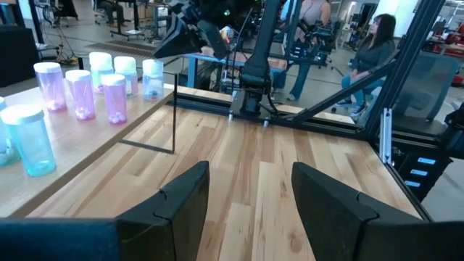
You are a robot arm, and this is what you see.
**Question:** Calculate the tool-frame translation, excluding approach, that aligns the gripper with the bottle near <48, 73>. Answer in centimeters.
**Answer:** left 24.3 centimeters, then up 2.5 centimeters

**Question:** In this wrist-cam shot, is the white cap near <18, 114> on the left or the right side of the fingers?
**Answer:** left

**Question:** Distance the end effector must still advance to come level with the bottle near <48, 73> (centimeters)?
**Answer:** about 20.2 centimeters

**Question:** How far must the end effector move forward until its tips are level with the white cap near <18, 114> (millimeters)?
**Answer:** about 85 millimeters

